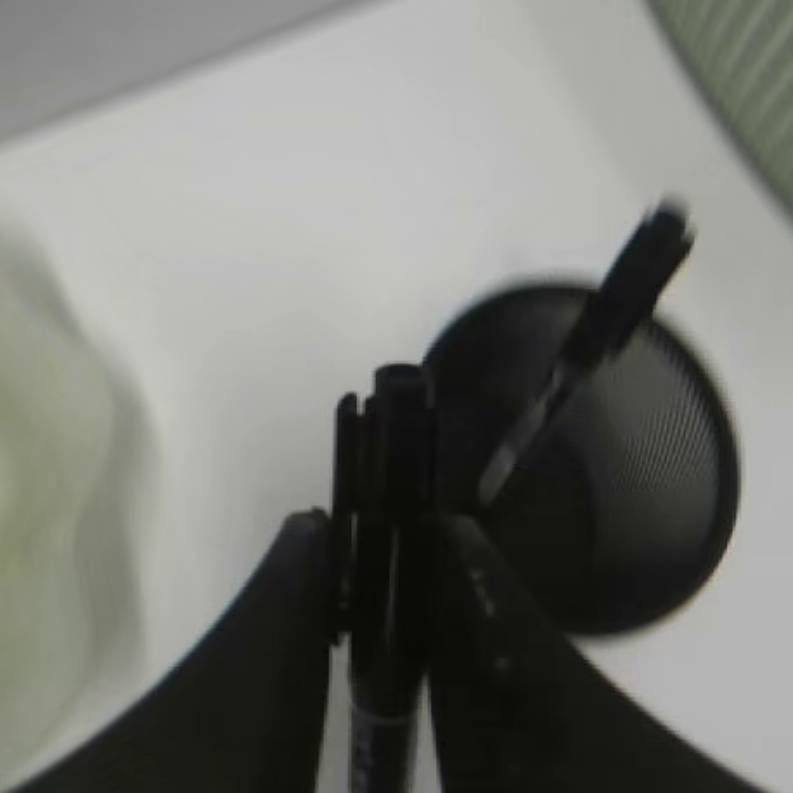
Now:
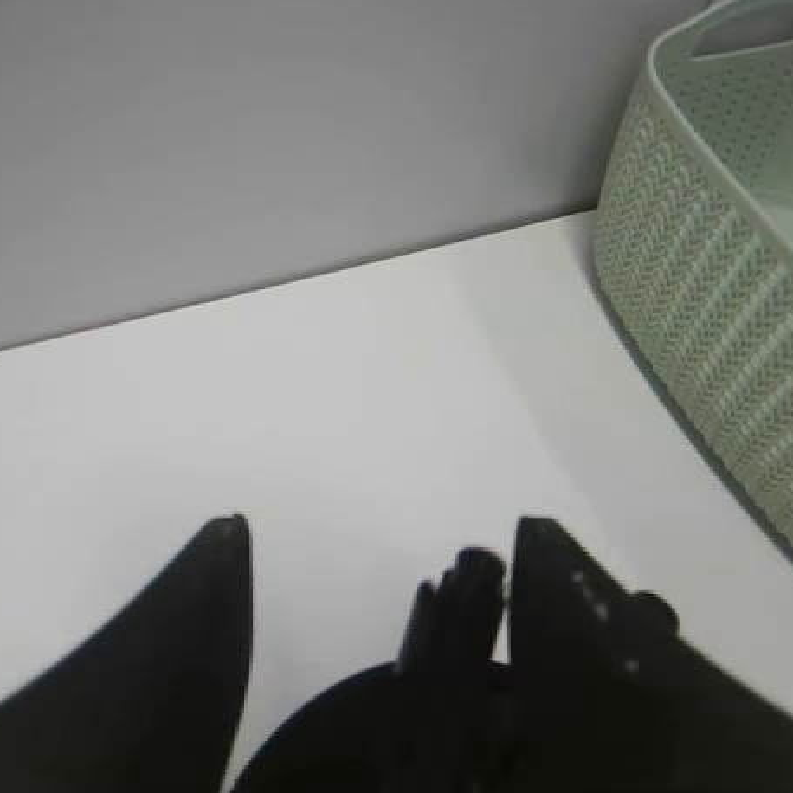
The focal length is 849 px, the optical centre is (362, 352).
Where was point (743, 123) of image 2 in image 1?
out of view
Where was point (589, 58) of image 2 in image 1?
out of view
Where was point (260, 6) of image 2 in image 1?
out of view
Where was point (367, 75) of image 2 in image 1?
out of view
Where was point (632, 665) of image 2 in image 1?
on the gripper
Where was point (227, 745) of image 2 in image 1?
on the gripper
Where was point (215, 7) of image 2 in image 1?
out of view
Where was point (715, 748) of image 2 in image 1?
on the gripper
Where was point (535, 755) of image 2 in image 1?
on the gripper
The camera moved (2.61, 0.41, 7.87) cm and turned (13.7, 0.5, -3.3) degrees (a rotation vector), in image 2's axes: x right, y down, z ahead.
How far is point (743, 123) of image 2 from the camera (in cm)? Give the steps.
Match in image 1: out of view, so can't triangulate
Depth ≈ 34.1 cm
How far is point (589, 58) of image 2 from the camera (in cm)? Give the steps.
Match in image 1: out of view, so can't triangulate
Depth ≈ 29.5 cm
